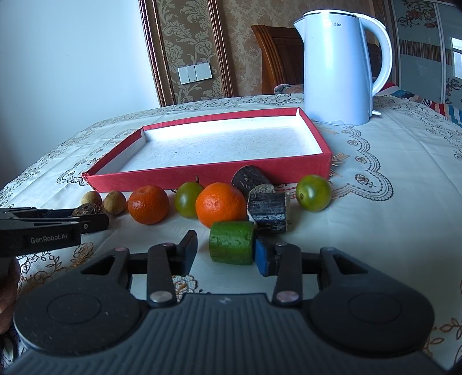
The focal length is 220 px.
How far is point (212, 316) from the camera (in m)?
0.049
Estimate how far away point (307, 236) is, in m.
0.160
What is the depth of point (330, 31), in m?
0.288
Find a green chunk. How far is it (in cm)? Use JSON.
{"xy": [231, 242], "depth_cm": 14.0}
